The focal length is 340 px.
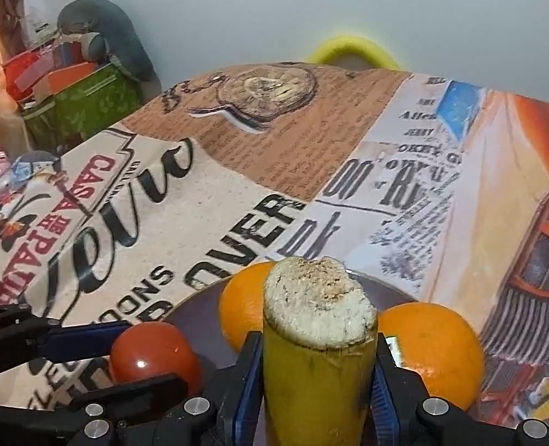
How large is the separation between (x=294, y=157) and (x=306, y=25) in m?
0.939

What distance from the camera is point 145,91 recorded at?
4.782ft

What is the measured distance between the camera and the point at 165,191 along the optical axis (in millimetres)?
317

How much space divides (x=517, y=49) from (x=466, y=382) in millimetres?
1133

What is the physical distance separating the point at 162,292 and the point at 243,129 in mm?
211

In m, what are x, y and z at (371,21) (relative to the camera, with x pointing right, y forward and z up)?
(0.293, 0.941, 0.677)

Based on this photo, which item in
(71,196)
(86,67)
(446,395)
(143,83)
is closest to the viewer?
(446,395)

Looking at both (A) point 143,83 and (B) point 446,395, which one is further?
(A) point 143,83

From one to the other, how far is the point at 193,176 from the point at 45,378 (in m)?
0.232

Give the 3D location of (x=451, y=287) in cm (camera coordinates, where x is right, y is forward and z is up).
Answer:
(11.7, 19.9, -4.1)

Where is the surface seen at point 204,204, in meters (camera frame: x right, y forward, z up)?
(-0.066, 0.316, 0.018)

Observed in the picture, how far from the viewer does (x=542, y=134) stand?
262 mm

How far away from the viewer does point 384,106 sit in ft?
1.230

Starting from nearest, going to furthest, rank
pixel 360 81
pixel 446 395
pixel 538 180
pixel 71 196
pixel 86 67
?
pixel 446 395 → pixel 538 180 → pixel 71 196 → pixel 360 81 → pixel 86 67

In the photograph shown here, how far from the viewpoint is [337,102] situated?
393mm

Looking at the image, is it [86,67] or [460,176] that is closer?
[460,176]

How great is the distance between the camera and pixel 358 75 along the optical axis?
1.448ft

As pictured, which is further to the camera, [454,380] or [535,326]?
[535,326]

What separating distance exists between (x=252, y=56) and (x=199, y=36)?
25.3 centimetres

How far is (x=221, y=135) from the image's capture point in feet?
1.192

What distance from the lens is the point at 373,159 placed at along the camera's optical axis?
0.317 meters

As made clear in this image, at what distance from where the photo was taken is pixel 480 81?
90.2 cm

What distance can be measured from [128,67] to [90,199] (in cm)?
122.7
